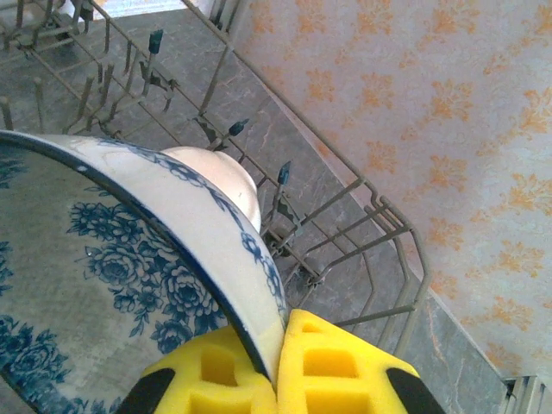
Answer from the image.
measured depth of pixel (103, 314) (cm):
14
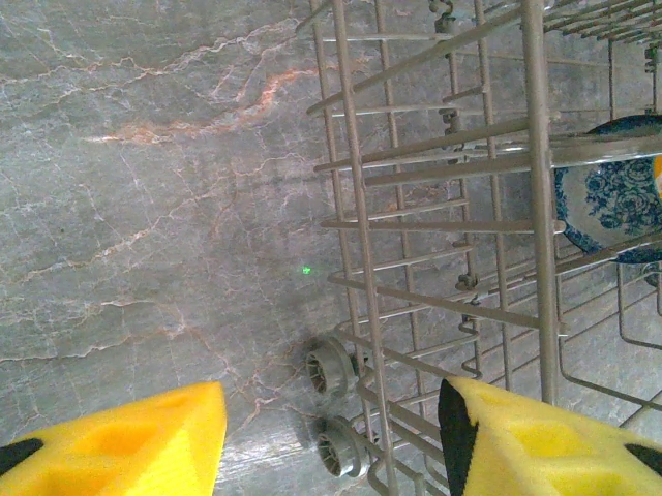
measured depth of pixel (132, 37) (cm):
20
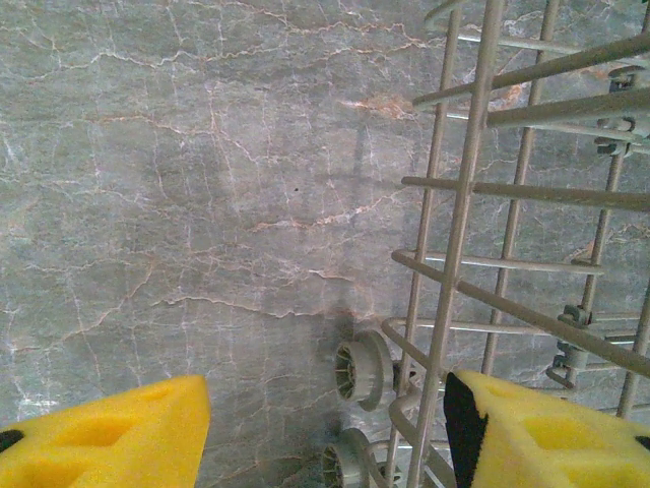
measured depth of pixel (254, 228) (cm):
18
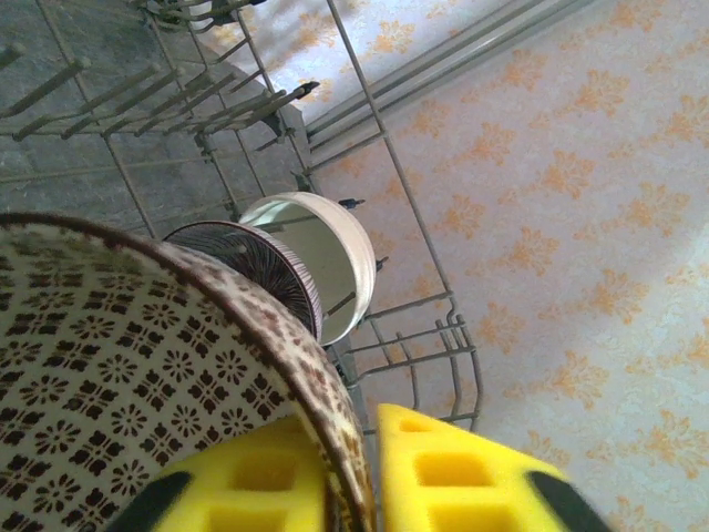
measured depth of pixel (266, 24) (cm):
47
